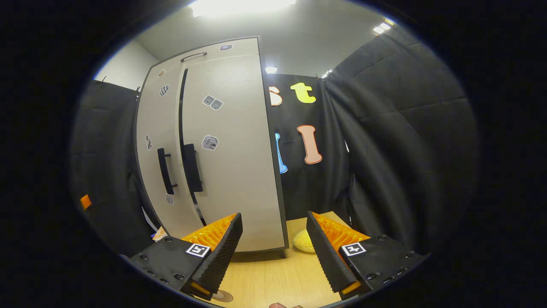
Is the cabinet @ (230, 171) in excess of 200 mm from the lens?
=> yes
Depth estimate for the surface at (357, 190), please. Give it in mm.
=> 928
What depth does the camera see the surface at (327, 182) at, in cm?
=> 100.4
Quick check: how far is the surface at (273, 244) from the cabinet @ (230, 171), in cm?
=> 36.1
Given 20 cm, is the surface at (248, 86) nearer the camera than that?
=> no
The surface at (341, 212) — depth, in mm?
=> 999
